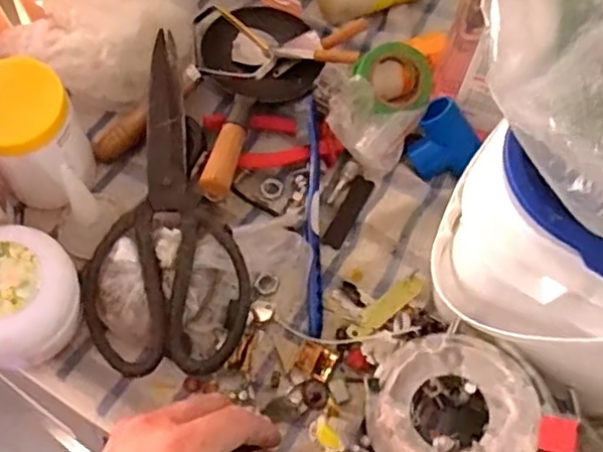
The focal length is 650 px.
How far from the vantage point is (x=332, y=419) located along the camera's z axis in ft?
1.456

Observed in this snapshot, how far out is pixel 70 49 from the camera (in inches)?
18.65

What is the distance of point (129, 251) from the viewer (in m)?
0.445

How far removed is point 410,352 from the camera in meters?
0.419

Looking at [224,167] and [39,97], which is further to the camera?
[224,167]

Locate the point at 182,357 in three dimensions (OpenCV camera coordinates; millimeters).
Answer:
(-79, 88, 427)

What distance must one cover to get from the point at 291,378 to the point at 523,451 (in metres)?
0.155

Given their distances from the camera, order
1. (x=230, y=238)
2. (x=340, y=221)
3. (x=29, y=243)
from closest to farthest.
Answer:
(x=29, y=243) → (x=230, y=238) → (x=340, y=221)

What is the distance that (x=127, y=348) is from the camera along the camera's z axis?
0.443m

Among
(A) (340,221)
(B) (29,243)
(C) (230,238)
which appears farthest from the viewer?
(A) (340,221)

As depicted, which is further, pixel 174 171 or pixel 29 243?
pixel 174 171

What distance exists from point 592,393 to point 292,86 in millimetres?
319

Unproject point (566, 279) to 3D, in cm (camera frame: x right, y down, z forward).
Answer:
(12.2, 2.5, 31.0)

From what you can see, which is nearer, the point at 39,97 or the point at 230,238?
the point at 39,97

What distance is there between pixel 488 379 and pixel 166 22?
0.353 m

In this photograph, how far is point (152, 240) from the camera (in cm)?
45.4

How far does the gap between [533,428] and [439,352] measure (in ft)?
0.224

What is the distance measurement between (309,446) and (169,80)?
0.930 ft

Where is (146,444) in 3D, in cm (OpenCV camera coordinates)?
(-8.3, 11.6, 34.1)

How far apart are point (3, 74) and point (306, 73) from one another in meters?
0.241

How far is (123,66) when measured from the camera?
0.494 meters

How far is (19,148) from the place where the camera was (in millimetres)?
411

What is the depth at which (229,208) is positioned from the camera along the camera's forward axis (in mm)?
501
